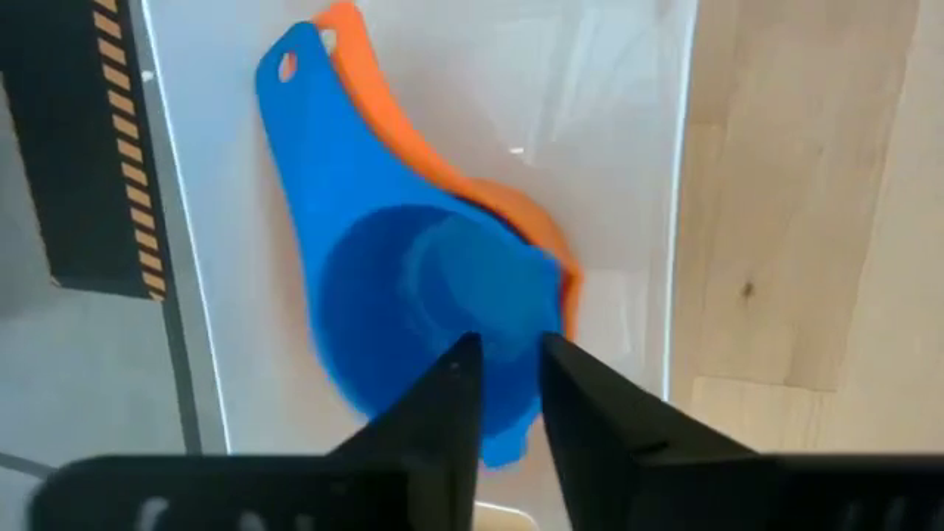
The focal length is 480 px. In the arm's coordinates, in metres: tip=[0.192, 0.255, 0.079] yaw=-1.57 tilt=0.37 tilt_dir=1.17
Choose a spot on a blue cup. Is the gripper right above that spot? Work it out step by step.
Blue cup: pixel (391, 280)
Spot straight below the gripper: (538, 327)
Offset right in the picture ≈ -0.047 m
Offset up in the picture ≈ 0.008 m
Picture right, in the arm's axes = (cos(yaw), sin(yaw)) = (cos(-1.57), sin(-1.57)) = (0.001, -1.000)
Picture up, in the arm's axes = (-sin(yaw), cos(yaw)) = (1.000, 0.001)
Move = offset right × picture right + offset up × picture up = -0.047 × (0.001, -1.000) + 0.008 × (1.000, 0.001) = (0.008, 0.047) m
New position = tip + move = (0.192, 0.255) + (0.008, 0.047) = (0.200, 0.302) m
Length of the move = √(0.008² + 0.047²) = 0.048 m
Lined up (within 0.02 m)? 0.048 ≥ 0.02, so no
